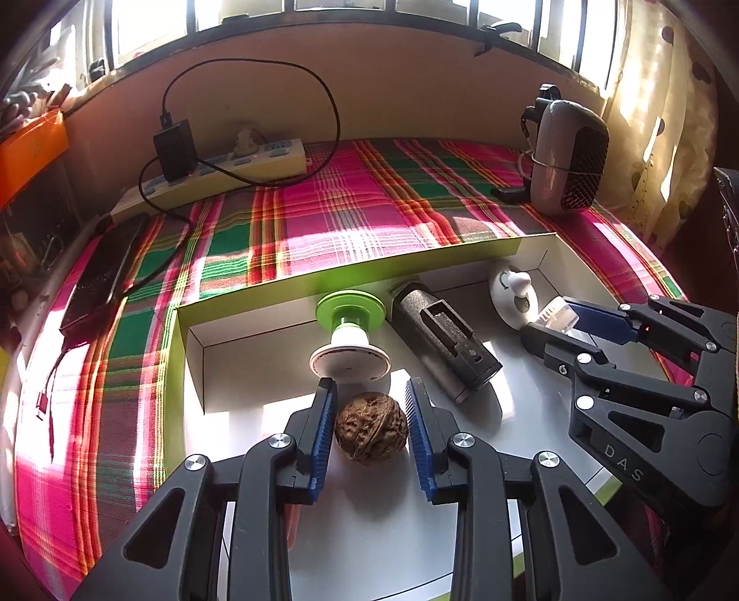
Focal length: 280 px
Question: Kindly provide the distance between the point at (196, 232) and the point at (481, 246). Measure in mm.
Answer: It's about 238 millimetres.

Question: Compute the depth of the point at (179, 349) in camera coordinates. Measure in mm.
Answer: Roughly 111 millimetres from the viewpoint.

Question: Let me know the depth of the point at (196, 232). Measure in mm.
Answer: Its depth is about 219 millimetres.

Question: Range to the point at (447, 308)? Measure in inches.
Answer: It's 5.3 inches away.

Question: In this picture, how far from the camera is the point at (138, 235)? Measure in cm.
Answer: The camera is 20.8 centimetres from the point at (138, 235).

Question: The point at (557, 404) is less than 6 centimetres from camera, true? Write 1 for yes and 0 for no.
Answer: 0

